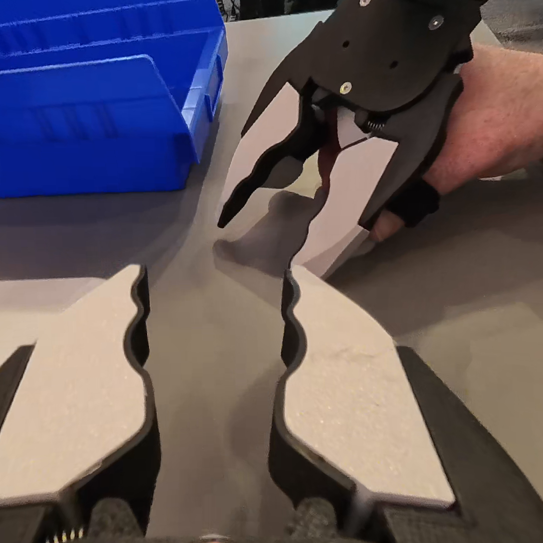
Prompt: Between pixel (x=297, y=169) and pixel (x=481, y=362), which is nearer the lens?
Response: Pixel (x=481, y=362) is closest.

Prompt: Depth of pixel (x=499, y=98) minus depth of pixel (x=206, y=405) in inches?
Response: Roughly 1.1 inches farther from the camera.

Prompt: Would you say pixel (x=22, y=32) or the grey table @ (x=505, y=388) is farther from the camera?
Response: Pixel (x=22, y=32) is the more distant one.

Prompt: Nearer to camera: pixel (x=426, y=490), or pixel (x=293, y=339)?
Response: The nearer one is pixel (x=426, y=490).

